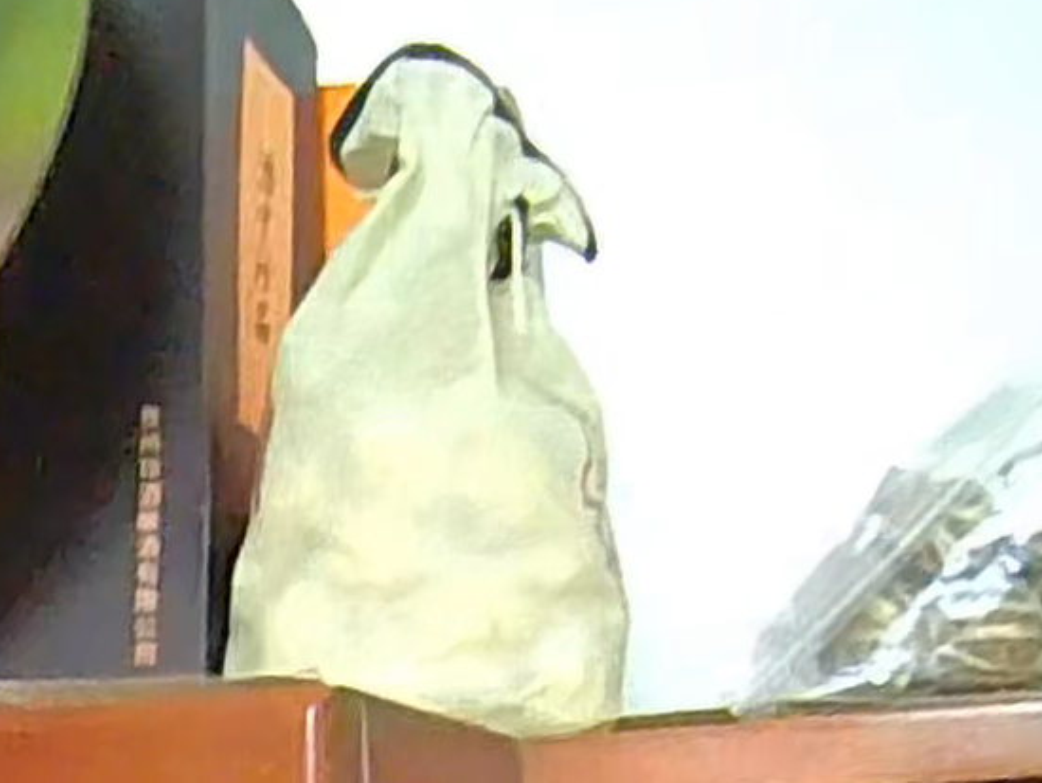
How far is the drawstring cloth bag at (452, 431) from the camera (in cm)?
46.2
